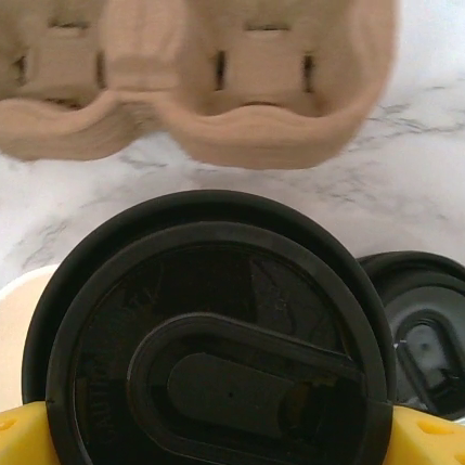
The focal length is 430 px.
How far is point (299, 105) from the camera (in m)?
0.221
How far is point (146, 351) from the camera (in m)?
0.087
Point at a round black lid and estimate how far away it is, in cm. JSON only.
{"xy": [207, 344], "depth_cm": 8.9}
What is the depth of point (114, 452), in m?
0.090
